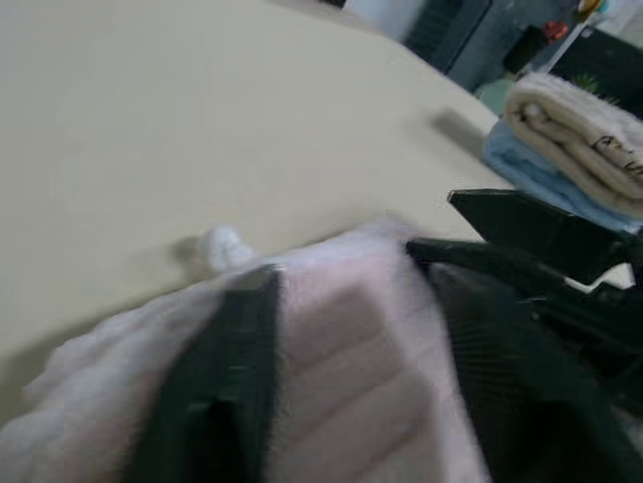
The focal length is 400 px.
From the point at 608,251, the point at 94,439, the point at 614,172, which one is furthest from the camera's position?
the point at 614,172

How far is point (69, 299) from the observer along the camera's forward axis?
9.6 centimetres

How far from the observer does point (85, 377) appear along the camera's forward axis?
7.7 centimetres

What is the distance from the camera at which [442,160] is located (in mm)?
319

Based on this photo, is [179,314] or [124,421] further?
[179,314]

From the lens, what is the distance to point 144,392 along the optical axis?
3.05 inches

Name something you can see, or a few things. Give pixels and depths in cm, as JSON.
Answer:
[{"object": "pink cloth", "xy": [342, 372], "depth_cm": 10.5}]

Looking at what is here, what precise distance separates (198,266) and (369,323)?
5.5 centimetres

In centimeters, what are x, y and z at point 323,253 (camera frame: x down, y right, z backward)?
(0.3, 0.0, -14.2)

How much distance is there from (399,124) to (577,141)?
0.158 m

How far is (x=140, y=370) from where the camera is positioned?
81mm

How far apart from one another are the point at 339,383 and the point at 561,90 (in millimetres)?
409

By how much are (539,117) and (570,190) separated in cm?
7.4

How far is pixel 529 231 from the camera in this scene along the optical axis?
188 millimetres

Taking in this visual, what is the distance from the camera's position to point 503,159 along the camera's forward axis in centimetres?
37.7

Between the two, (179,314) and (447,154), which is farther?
(447,154)

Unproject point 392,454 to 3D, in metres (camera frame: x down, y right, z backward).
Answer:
(0.050, 0.017, -0.095)

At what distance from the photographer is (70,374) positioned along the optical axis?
0.078 meters
